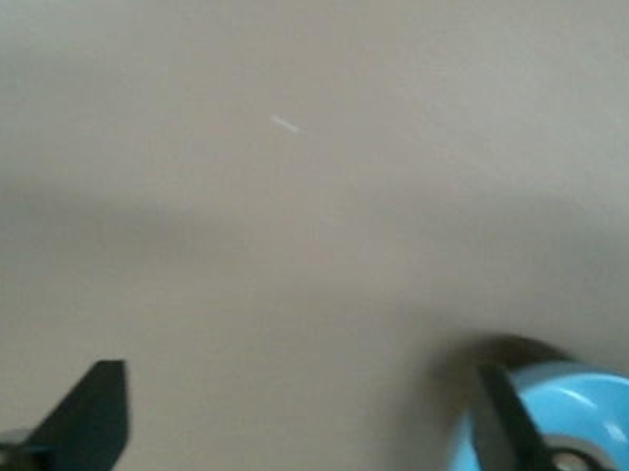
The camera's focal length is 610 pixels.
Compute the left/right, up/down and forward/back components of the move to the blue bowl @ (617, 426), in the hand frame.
right by 0.157 meters, then down by 0.085 meters, then forward by 0.147 meters

